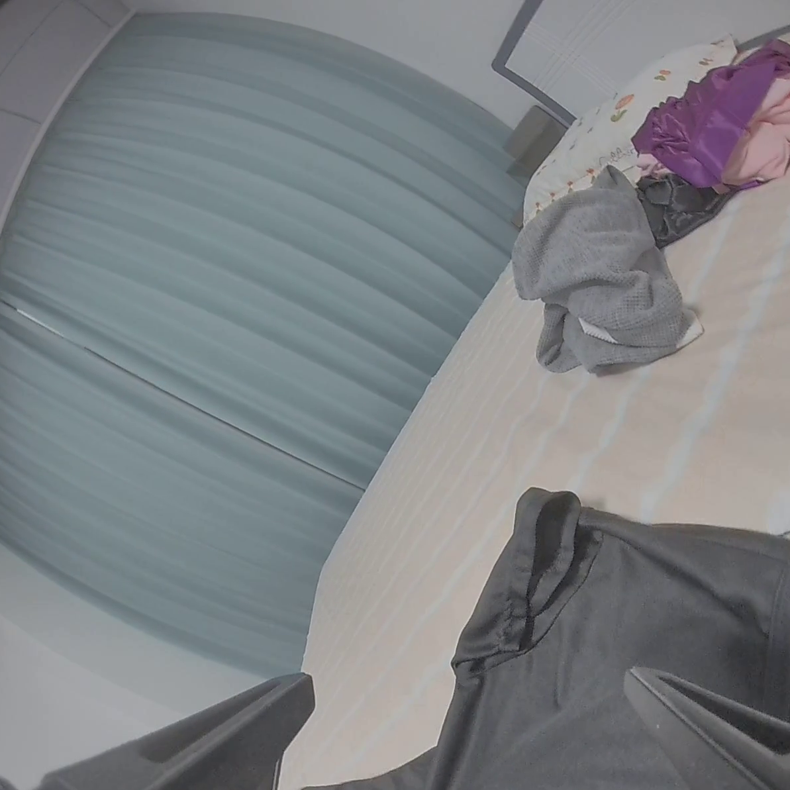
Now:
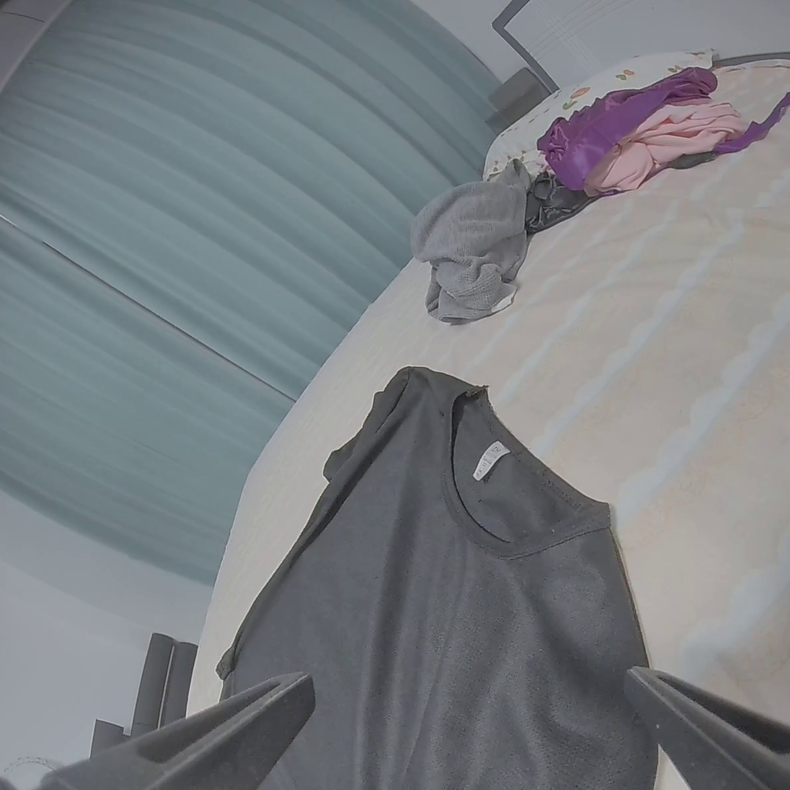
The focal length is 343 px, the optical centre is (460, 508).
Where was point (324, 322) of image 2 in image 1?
[385, 405]
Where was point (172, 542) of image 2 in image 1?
[246, 641]
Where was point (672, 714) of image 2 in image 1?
on the gripper
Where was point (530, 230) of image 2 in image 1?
[659, 243]
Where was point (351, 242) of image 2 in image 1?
[400, 317]
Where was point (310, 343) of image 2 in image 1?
[373, 429]
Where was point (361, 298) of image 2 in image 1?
[421, 375]
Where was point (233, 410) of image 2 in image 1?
[299, 506]
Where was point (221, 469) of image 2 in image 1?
[292, 566]
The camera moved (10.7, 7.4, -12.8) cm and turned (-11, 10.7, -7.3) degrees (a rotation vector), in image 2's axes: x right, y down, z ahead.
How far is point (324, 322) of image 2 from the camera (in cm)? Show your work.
In image 1: (385, 405)
Lens distortion: too large to triangulate
Estimated depth ≈ 133.8 cm
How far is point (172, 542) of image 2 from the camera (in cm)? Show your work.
In image 1: (246, 641)
Lens distortion: too large to triangulate
Estimated depth ≈ 182.3 cm
